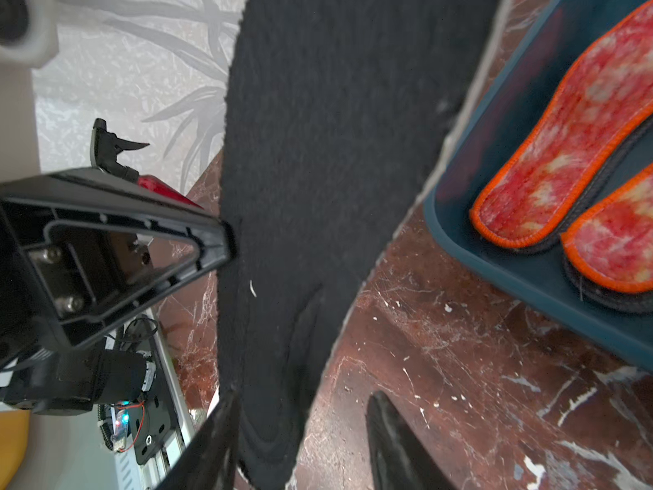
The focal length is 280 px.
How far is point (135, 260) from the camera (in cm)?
14.1
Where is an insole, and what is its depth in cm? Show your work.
Position in the image: (532, 200)
Edges: (560, 83), (625, 141)
Size in pixels = √((625 − 560)² + (141 − 83)²) = 87 px
Actual size ≈ 6.7 cm
Distance = focal length × actual size ÷ size in pixels = 280 × 6.7 ÷ 87 = 21.6 cm
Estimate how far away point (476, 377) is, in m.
0.216
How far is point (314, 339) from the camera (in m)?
0.091
